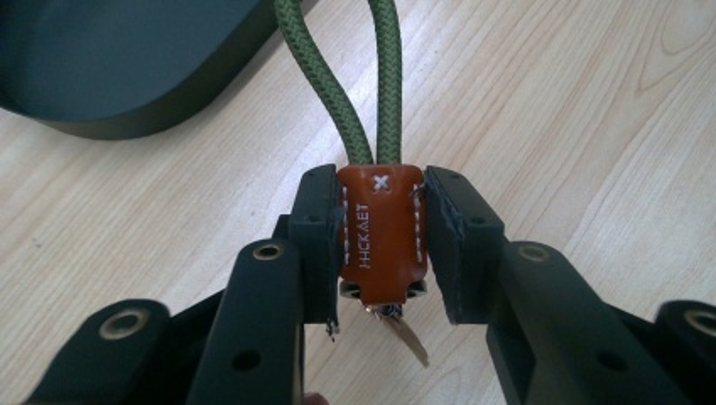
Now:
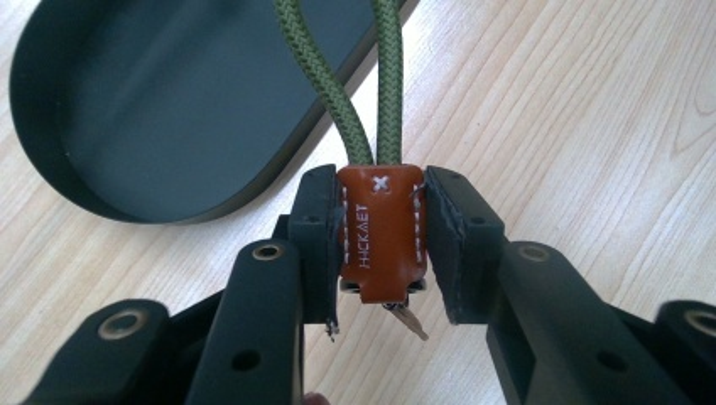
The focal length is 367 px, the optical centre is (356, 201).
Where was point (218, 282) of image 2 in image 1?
[144, 205]
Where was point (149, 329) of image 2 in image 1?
on the gripper
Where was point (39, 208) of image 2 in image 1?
out of view
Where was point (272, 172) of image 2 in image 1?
[210, 86]
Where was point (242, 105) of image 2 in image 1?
[186, 20]
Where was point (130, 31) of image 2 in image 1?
out of view
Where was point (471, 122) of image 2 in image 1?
[428, 49]
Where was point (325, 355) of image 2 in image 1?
hidden
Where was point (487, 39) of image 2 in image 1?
out of view
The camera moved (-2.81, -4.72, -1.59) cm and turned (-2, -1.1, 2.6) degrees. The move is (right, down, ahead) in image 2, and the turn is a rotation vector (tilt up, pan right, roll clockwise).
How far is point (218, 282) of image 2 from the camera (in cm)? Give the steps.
In image 1: (144, 205)
Lens distortion: small
With the camera's turn undone = (144, 205) rotated by (2, 1.1, -2.6) degrees = (153, 202)
Parallax in y = 202 - 282 = -80 px
Pixels from centre = 202 - 201 = 1 px
Depth = (focal length · move down - pixels from centre · move ahead) / parallax = (367 · (-4.72) - 1 · (-1.59)) / (-80) = (-1732.24 - (-1.59)) / (-80) = -1730.65 / (-80) = 21.6 cm
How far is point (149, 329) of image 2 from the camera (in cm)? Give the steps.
In image 1: it moves with the camera, so can't triangulate
Estimated depth ≈ 5.8 cm
